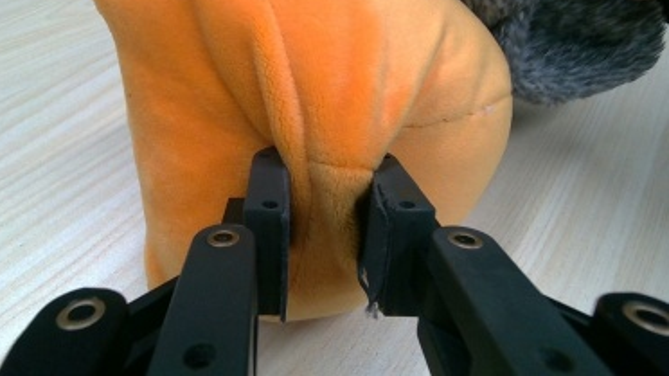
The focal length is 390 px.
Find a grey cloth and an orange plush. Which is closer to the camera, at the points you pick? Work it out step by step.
Grey cloth: pixel (578, 35), depth ≈ 17.1 cm
Orange plush: pixel (299, 47), depth ≈ 9.9 cm
Comparison: 9.9 < 17.1
Closer to the camera: orange plush
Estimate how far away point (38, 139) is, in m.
0.18
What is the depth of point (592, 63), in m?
0.17
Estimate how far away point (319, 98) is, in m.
0.09
